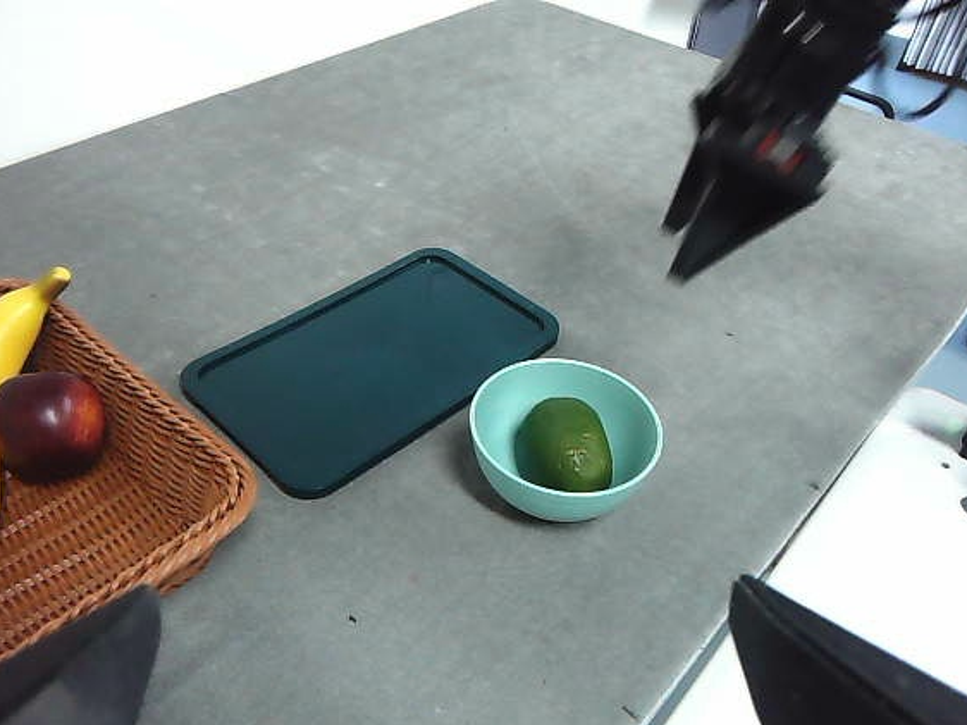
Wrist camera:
### The wicker basket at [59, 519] — how far ahead of the fingertips along the approach axis?
12.6 in ahead.

### Lateral offset, tool tip to the wicker basket?
About 9.3 in left.

